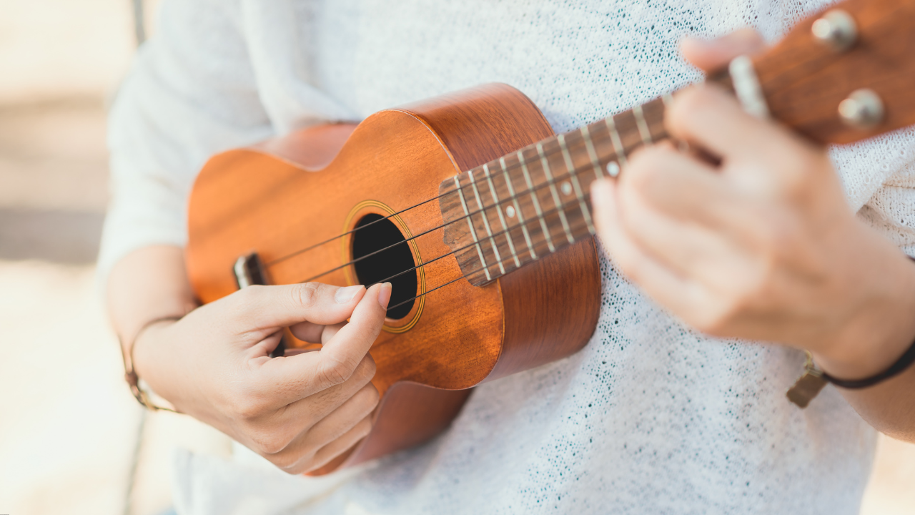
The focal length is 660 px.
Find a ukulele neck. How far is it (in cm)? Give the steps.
Location: (538, 192)
Opposite edges: (452, 249), (670, 97)
Span in pixels = √((670 - 452)² + (249 - 97)²) = 266 px
Actual span ≈ 12.5 cm
Distance from the camera = focal length × actual span / span in pixels = 660 × 12.5 / 266 = 31.0 cm
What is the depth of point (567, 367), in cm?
42.0
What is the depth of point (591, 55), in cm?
38.9
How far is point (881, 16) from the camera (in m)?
0.230
